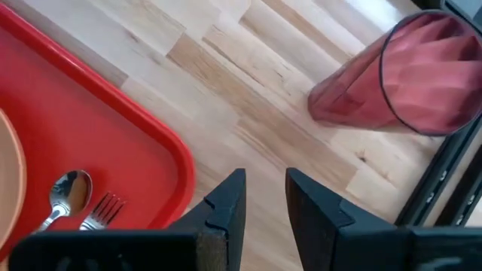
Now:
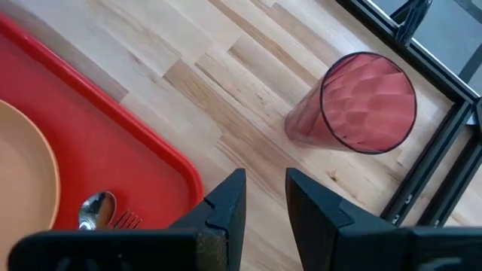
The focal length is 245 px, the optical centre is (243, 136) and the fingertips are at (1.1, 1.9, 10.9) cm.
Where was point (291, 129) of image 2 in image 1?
[317, 108]
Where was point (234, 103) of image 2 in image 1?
[251, 82]
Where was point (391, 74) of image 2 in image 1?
[461, 37]
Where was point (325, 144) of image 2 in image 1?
[363, 124]
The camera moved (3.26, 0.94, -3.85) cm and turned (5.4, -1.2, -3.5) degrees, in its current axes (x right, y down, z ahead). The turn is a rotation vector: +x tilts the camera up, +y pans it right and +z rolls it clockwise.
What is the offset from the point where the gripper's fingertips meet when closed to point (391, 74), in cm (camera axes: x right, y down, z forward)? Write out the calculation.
Match in image 1: (461, 37)
Lens distortion: small
With the camera's turn undone = (461, 37) rotated by (-5.4, 1.2, 3.5) degrees = (468, 75)
Shift in x = 468 - 391 = 77 px
Pixels from centre = 468 - 243 = 225 px
Depth = (focal length · move right - pixels from centre · move ahead) / shift = (245 · 3.26 - 225 · (-3.85)) / 77 = (798.7 - (-866.25)) / 77 = 1664.95 / 77 = 21.6 cm
Right of the camera = (x - centre x) · depth / focal length = (391 - 243) · 21.6 / 245 = 13.0 cm
Down from the camera = (y - centre y) · depth / focal length = (74 - 136) · 21.6 / 245 = -5.5 cm
From the fingertips = (right, down, depth) - fingertips = (13.0, -5.5, 21.6) - (1.1, 1.9, 10.9) = (11.9, -7.4, 10.7) cm
Between the fingers? no
